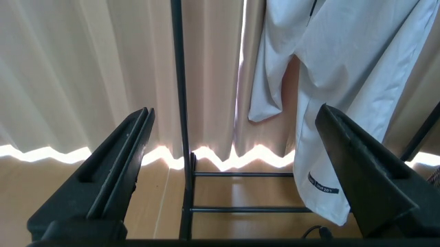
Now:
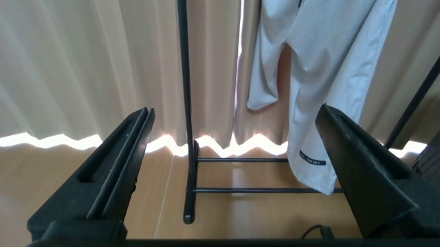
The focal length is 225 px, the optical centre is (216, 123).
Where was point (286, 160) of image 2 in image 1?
[290, 175]
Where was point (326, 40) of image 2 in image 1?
[343, 55]
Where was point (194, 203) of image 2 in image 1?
[191, 224]
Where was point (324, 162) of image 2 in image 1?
[337, 191]
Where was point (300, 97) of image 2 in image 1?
[308, 112]
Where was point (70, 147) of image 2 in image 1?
[57, 160]
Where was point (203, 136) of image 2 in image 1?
[200, 147]
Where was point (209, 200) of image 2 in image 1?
[207, 220]
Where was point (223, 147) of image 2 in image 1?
[223, 160]
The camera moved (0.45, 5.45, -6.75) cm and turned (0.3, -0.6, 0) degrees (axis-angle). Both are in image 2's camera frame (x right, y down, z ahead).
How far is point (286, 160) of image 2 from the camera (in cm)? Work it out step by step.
Match in image 1: (290, 175)
Lens distortion: small
Without the rotation = (290, 175) rotated by (-0.3, 0.6, 0) degrees = (293, 176)
Shift in y = 176 − 160 = 16 px
Pixels from centre = 176 − 123 = 53 px
Depth = (focal length × move down − pixels from centre × move ahead) / shift = (225 × 5.45 − 53 × (-6.75)) / 16 = (1226.25 − (-357.75)) / 16 = 1584 / 16 = 99.0 cm
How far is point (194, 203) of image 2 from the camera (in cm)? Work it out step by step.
Match in image 1: (191, 224)
Lens distortion: small
Without the rotation = (191, 224) rotated by (-0.3, 0.6, 0) degrees = (193, 225)
Shift in y = 225 − 203 = 22 px
Pixels from centre = 225 − 123 = 102 px
Depth = (focal length × move down − pixels from centre × move ahead) / shift = (225 × 5.45 − 102 × (-6.75)) / 22 = (1226.25 − (-688.5)) / 22 = 1914.75 / 22 = 87.0 cm
